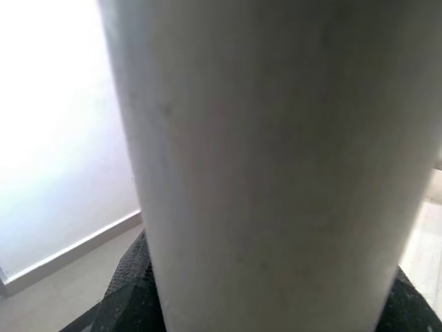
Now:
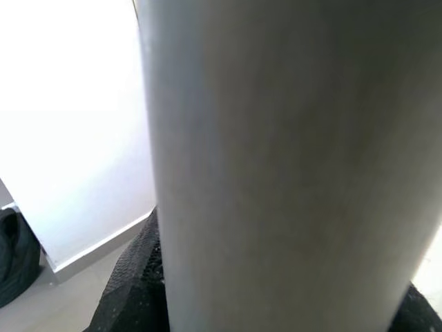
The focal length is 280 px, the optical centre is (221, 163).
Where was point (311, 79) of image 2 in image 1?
out of view
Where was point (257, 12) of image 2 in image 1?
out of view
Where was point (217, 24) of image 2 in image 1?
out of view
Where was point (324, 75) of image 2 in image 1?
out of view
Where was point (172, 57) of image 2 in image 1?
out of view
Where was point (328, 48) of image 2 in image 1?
out of view
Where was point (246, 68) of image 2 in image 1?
out of view
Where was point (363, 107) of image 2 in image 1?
out of view
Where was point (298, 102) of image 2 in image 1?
out of view
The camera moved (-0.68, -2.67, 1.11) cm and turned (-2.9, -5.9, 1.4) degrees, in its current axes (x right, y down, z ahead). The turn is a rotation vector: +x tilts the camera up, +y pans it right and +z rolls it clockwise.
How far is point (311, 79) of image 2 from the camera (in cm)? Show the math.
Same point in image 1: out of view, so can't triangulate
Depth ≈ 3.3 cm
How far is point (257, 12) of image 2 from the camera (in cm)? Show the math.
Same point in image 1: out of view, so can't triangulate
Depth ≈ 3.2 cm
